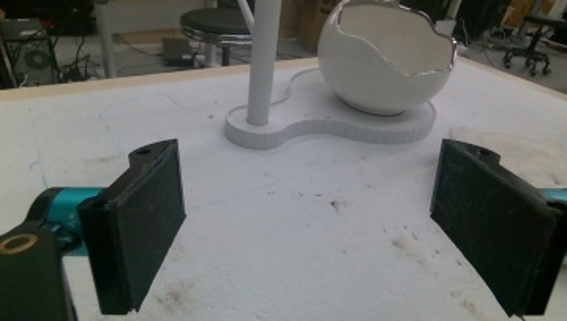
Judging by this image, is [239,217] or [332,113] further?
[332,113]

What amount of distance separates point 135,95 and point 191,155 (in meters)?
0.127

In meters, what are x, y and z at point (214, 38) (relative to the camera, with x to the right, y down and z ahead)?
(-0.222, -0.389, 1.086)

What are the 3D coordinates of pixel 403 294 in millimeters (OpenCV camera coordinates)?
(68, 76, 196)

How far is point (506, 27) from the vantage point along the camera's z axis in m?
3.326

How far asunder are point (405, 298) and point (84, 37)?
8.874ft

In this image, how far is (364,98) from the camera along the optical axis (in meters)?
0.335

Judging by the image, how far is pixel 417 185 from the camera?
28.8 centimetres

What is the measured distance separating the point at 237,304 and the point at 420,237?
5.27 inches

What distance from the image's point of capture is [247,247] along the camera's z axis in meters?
0.210

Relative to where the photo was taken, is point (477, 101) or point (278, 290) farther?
point (477, 101)

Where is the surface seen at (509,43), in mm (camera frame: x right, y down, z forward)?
(2085, -1081, 3162)

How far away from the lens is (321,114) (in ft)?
1.125

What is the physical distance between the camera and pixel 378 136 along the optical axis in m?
0.336

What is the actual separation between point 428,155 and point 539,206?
27.9 cm

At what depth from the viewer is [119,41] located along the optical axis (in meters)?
2.326

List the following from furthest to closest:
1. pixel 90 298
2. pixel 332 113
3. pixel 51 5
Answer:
1. pixel 51 5
2. pixel 332 113
3. pixel 90 298

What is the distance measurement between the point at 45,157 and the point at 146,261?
9.14 inches

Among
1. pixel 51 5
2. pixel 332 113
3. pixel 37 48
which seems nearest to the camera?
pixel 332 113

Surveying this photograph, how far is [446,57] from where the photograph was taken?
0.347 meters

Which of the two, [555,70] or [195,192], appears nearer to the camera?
[195,192]

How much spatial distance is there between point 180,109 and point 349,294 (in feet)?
0.791

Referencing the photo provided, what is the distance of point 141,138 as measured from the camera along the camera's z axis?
0.962 ft
